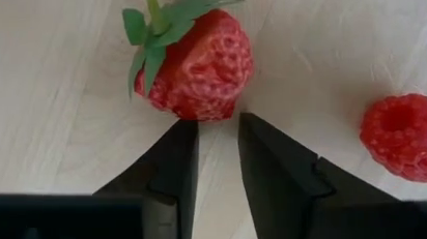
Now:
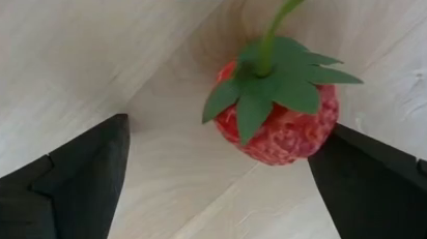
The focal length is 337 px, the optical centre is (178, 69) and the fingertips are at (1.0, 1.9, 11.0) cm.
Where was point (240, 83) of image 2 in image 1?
[146, 48]
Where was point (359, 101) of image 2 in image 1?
[286, 28]
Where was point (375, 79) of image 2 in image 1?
out of view
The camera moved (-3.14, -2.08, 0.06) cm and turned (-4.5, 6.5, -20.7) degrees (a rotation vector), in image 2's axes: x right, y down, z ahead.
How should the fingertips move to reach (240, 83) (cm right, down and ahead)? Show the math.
Match in image 1: (146, 48)
Lens distortion: small
Without the rotation = (146, 48) rotated by (4.5, -6.5, 20.7) degrees = (122, 4)
Shift in x = 122 − 240 = -118 px
Pixels from centre = 122 − 178 = -56 px
Depth = (focal length × move right − pixels from centre × move ahead) / shift = (337 × (-3.14) − (-56) × 0.06) / (-118) = (-1058.18 − (-3.36)) / (-118) = -1054.82 / (-118) = 8.9 cm
Right of the camera = (x − centre x) × depth / focal length = (240 − 178) × 8.9 / 337 = 1.6 cm
Down from the camera = (y − centre y) × depth / focal length = (83 − 69) × 8.9 / 337 = 0.4 cm
From the fingertips = (right, down, depth) − fingertips = (1.6, 0.4, 8.9) − (1.0, 1.9, 11.0) = (0.6, -1.5, -2.1) cm
Between the fingers? no
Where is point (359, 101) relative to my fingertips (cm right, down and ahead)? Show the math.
Match in image 1: (286, 28)
Lens distortion: small
Without the rotation = (286, 28) rotated by (4.5, -6.5, 20.7) degrees = (259, 36)
Shift in x = 259 − 359 = -100 px
Pixels from centre = 259 − 178 = 81 px
Depth = (focal length × move right − pixels from centre × move ahead) / shift = (337 × (-3.14) − 81 × 0.06) / (-100) = (-1058.18 − 4.86) / (-100) = -1063.04 / (-100) = 10.6 cm
Right of the camera = (x − centre x) × depth / focal length = (359 − 178) × 10.6 / 337 = 5.7 cm
Down from the camera = (y − centre y) × depth / focal length = (101 − 69) × 10.6 / 337 = 1.0 cm
From the fingertips = (right, down, depth) − fingertips = (5.7, 1.0, 10.6) − (1.0, 1.9, 11.0) = (4.7, -0.9, -0.4) cm
Between the fingers? maybe
